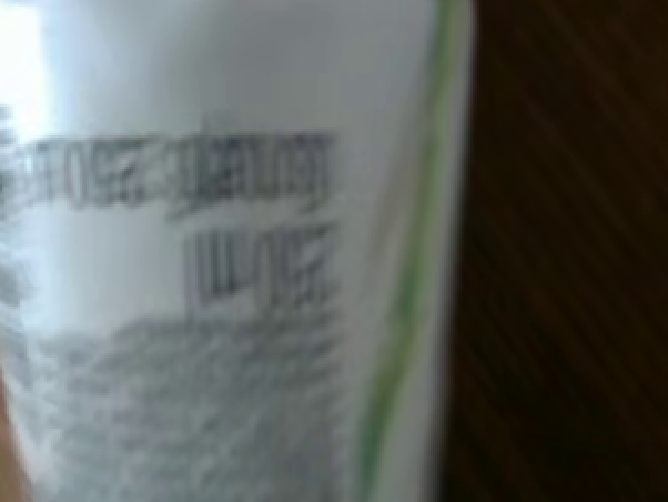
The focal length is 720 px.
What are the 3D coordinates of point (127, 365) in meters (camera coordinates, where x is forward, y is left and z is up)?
(0.058, 0.017, -0.010)

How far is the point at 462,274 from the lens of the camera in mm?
92

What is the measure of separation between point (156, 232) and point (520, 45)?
1.99 inches

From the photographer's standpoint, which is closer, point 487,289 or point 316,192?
point 316,192

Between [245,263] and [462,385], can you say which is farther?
[462,385]

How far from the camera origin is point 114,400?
59 millimetres

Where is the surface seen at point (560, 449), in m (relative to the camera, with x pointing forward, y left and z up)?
(0.093, -0.027, -0.024)

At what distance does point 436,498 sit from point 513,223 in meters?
0.038

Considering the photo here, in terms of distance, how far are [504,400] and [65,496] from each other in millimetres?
55

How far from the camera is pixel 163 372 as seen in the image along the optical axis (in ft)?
0.191

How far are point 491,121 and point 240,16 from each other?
42 mm

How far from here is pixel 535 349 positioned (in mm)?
91

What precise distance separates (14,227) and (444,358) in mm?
57

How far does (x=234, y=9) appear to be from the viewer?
55mm

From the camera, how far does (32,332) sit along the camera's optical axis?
60 mm

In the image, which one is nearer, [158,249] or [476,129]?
[158,249]

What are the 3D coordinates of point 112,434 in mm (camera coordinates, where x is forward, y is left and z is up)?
(59, 19, -16)

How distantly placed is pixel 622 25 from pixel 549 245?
0.082 ft

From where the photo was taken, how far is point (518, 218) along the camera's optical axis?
3.51 inches

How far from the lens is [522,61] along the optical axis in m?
0.086

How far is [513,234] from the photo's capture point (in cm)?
9.0
